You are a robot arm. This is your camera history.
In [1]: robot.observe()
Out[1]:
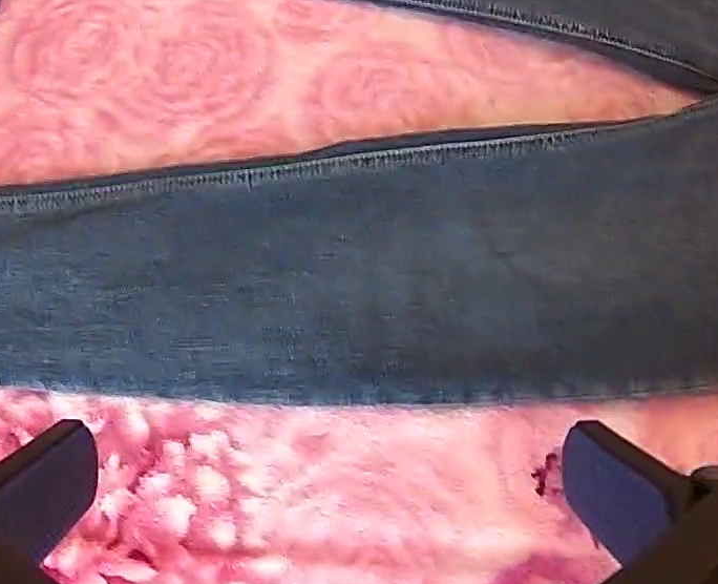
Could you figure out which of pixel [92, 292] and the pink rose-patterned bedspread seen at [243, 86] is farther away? The pink rose-patterned bedspread seen at [243, 86]
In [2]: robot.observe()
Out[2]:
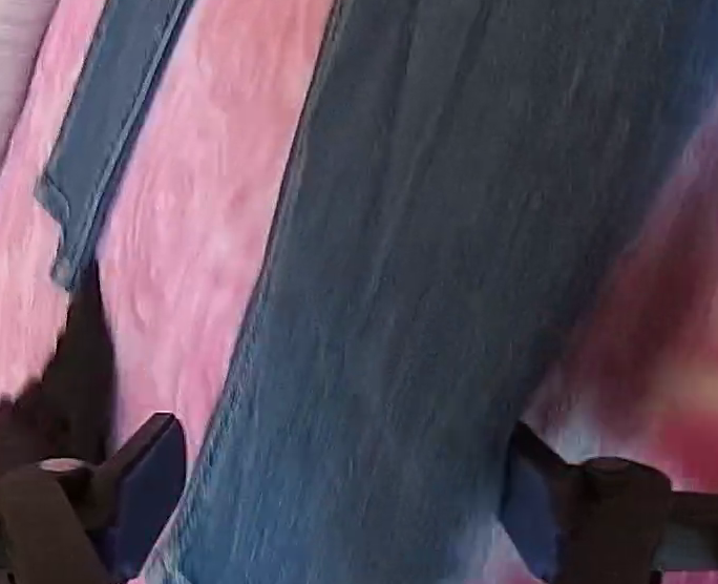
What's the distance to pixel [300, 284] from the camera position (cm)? Approx. 21.4 centimetres
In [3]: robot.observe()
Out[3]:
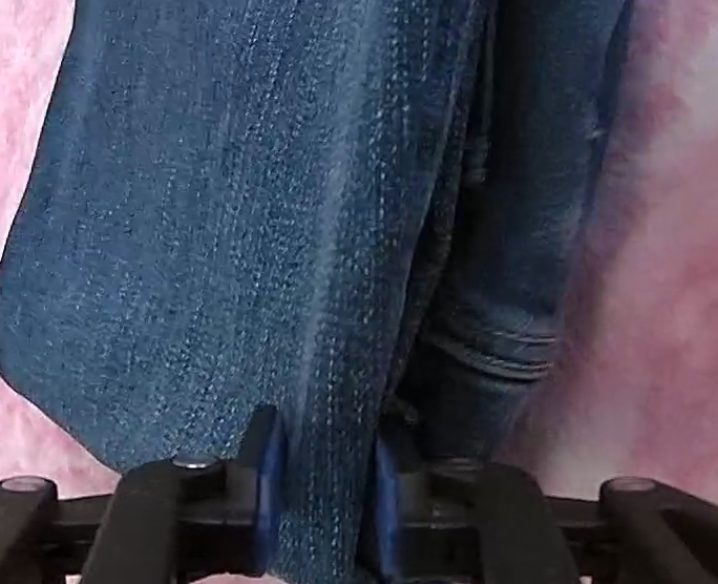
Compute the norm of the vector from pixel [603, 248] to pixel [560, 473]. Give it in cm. Approx. 4.7 centimetres
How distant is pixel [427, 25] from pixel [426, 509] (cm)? Approx. 8.6 centimetres
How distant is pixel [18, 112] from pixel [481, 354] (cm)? Approx. 34.6 centimetres
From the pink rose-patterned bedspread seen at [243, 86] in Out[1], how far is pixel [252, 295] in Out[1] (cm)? Approx. 17.1 centimetres
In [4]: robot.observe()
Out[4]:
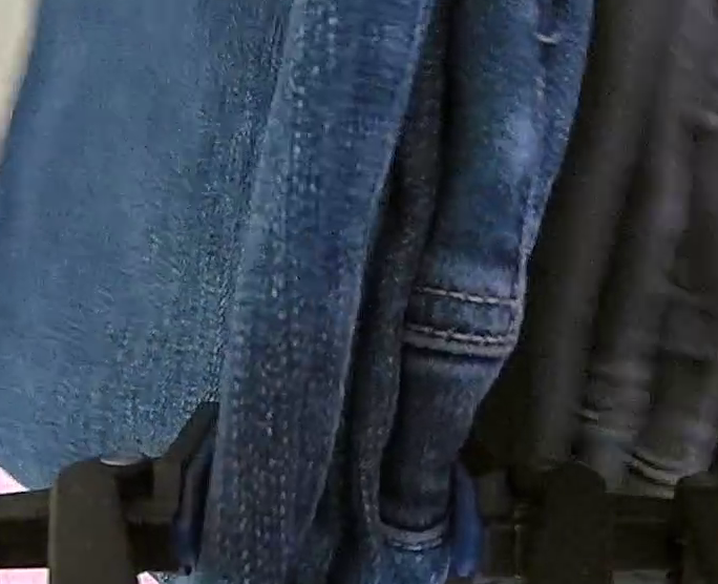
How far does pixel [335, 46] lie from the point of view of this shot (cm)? Approx. 10.8 centimetres
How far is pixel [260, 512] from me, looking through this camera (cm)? Approx. 11.0 centimetres
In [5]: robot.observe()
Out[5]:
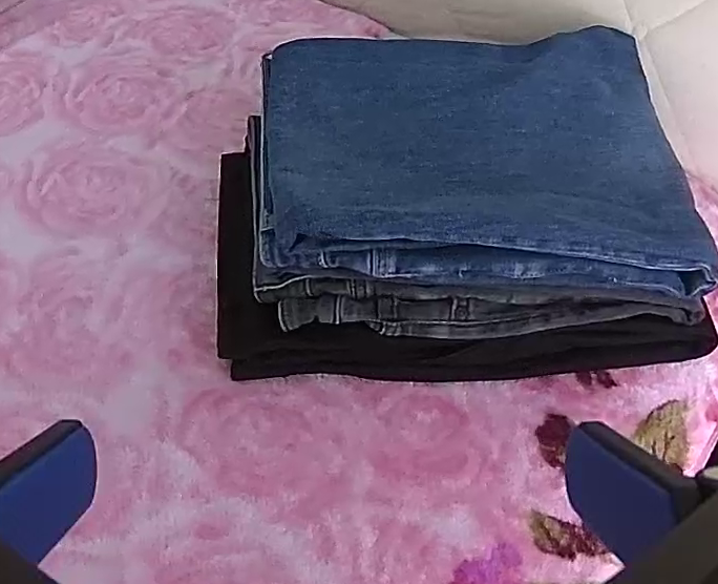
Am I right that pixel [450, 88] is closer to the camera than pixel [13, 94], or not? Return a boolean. True
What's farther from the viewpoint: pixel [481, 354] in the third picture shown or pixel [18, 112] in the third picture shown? Pixel [18, 112] in the third picture shown
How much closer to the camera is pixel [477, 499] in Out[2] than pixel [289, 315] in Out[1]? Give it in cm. 28.8 centimetres
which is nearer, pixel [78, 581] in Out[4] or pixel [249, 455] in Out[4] Pixel [78, 581] in Out[4]
